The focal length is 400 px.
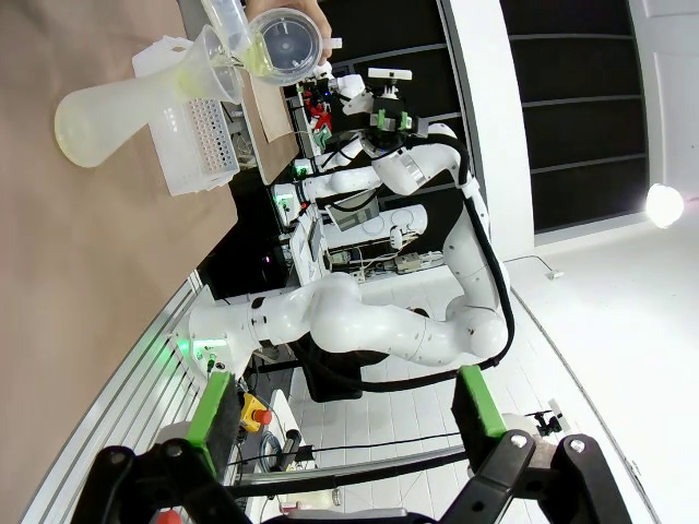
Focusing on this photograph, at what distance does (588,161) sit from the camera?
168.59 inches

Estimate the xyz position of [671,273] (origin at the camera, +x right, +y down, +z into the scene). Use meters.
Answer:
(3.445, 0.050, 3.215)

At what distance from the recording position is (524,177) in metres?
4.326

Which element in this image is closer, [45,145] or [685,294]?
[45,145]

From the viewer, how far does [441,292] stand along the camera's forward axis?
14.501ft

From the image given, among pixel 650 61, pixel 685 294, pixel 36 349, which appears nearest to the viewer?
pixel 36 349

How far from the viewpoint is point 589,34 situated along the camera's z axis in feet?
11.986

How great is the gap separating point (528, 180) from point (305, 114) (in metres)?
2.709

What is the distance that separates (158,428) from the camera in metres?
0.645

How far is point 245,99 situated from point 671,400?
329.0 cm

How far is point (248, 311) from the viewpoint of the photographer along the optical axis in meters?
0.842

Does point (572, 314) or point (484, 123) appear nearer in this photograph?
point (572, 314)

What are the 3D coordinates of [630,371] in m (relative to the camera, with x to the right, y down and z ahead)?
(2.181, 0.795, 2.431)

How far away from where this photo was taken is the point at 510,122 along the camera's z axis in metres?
4.102

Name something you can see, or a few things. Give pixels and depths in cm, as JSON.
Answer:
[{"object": "flask", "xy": [110, 115], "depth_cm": 36.5}]

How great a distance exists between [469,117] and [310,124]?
6.069ft

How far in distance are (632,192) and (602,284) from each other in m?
2.018

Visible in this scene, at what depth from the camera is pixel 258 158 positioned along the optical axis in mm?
1712
